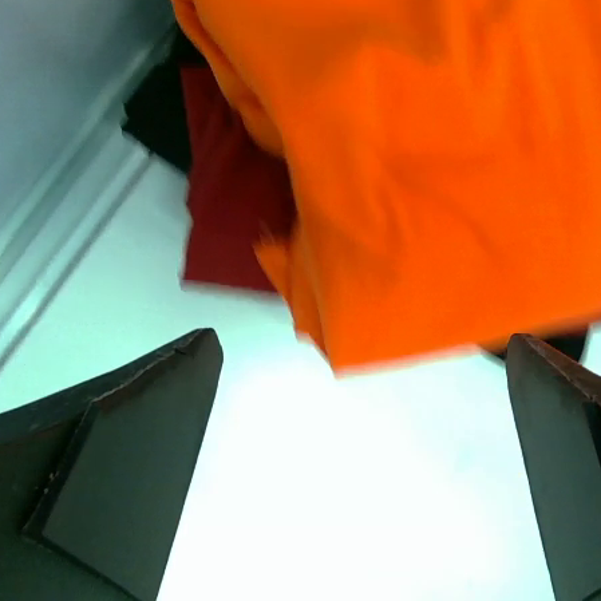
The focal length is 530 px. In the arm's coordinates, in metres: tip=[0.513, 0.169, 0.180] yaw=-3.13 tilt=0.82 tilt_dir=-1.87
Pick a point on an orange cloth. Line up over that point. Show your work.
Orange cloth: pixel (491, 129)
Where the gripper would land: (317, 309)
Gap right in the image ~ 0.070 m
Gap up in the image ~ 0.072 m
Image right, in the arm's axes = (cos(yaw), sin(yaw)) = (cos(-3.13), sin(-3.13)) = (-1.000, -0.012)
Image up, in the arm's axes = (-sin(yaw), cos(yaw)) = (0.012, -1.000)
Move = gap right * image right + gap up * image up = 0.070 * (-1.000, -0.012) + 0.072 * (0.012, -1.000) = (-0.069, -0.073) m
Target = tip + move = (0.513, 0.169) + (-0.069, -0.073) = (0.444, 0.096) m
Distance to move = sqrt((-0.069)**2 + (-0.073)**2) = 0.100 m
Lined up to begin with (within 0.02 m)? 0.100 >= 0.02, so no
